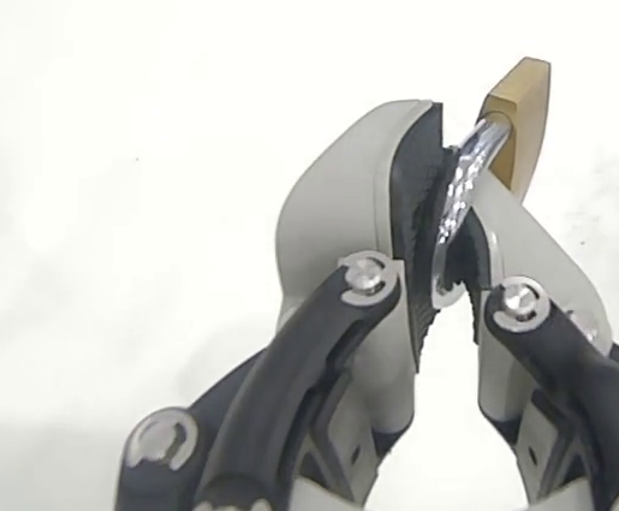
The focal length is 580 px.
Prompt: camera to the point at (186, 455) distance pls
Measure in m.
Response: 0.078 m or so.

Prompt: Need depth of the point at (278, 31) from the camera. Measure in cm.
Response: It's about 32.1 cm away.

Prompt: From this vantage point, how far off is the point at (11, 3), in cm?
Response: Roughly 27.9 cm from the viewpoint.

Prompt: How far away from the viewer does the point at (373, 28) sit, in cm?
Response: Its depth is about 34.4 cm.

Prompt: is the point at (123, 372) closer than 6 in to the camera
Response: No.

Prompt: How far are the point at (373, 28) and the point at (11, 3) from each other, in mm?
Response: They're about 186 mm apart.

